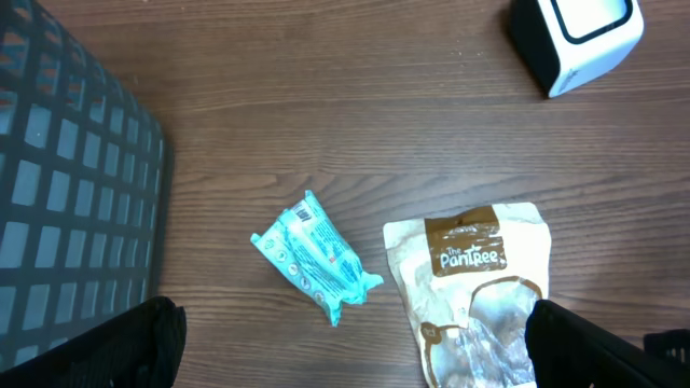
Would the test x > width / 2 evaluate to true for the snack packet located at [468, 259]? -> yes
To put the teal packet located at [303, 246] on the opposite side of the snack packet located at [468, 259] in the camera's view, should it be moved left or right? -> right
